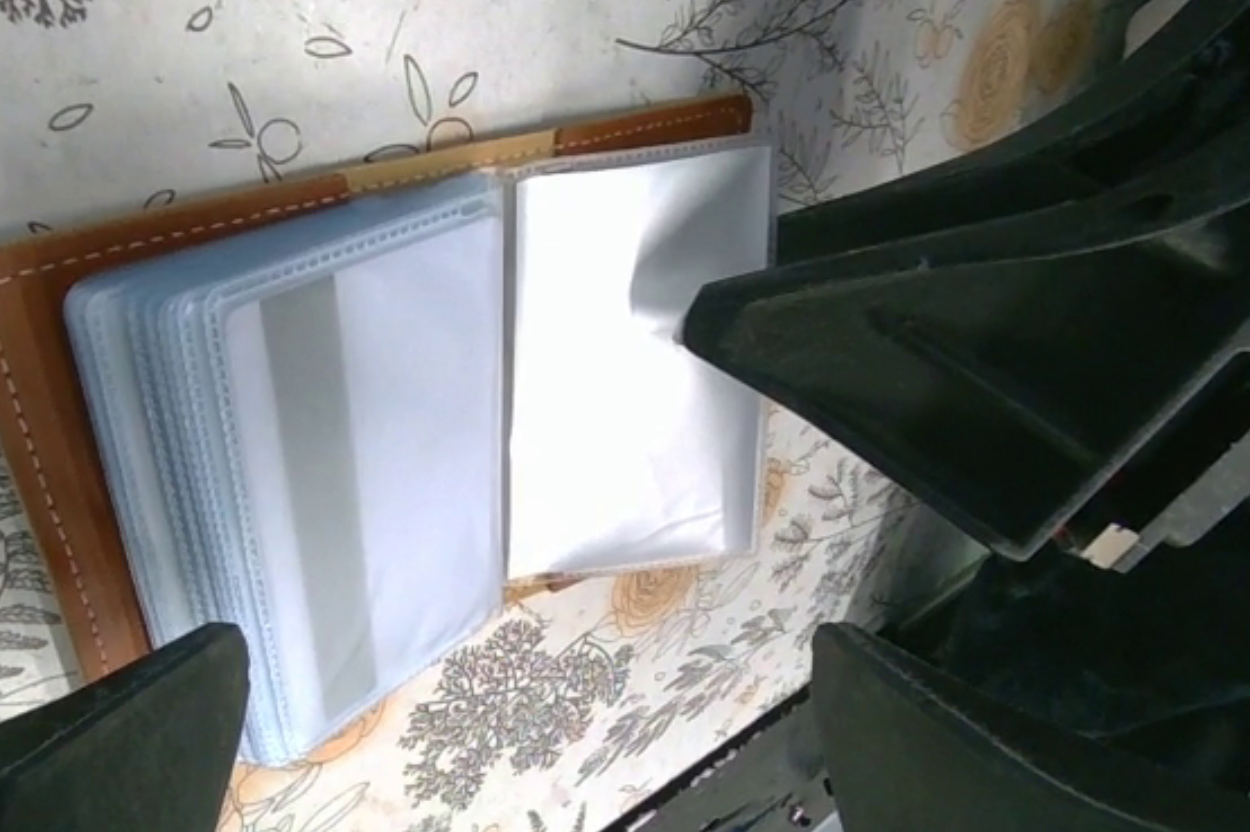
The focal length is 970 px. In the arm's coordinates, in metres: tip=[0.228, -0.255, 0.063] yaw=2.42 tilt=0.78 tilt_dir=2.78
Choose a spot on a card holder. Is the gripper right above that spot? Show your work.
Card holder: at (16, 409)
Spot straight below the gripper: (388, 523)
Error right in the image ≈ -0.049 m
Error up in the image ≈ 0.036 m
Image right, in the arm's axes = (cos(yaw), sin(yaw)) = (cos(2.42), sin(2.42)) = (-0.751, 0.661)
Image up, in the arm's axes = (-sin(yaw), cos(yaw)) = (-0.661, -0.751)
Move = error right · image right + error up · image up = -0.049 · (-0.751, 0.661) + 0.036 · (-0.661, -0.751) = (0.013, -0.059) m
New position = tip + move = (0.228, -0.255) + (0.013, -0.059) = (0.241, -0.314) m
Distance to move = √(0.013² + (-0.059)²) = 0.060 m
Lined up (within 0.02 m)? 0.060 ≥ 0.02, so no
